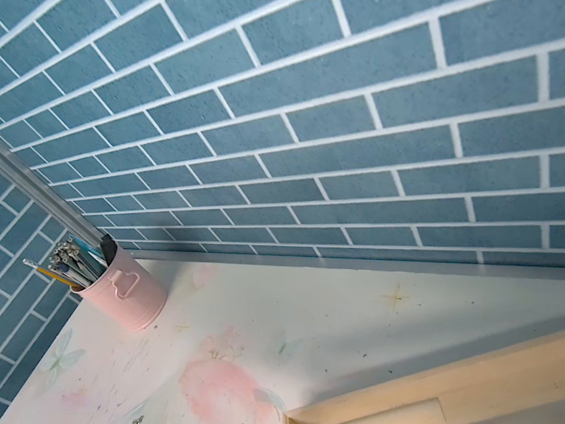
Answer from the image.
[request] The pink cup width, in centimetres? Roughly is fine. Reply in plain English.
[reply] Edge to edge, the pink cup spans 11 cm.
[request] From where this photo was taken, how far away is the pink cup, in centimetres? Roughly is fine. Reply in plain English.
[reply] From the lens, the pink cup is about 60 cm away.
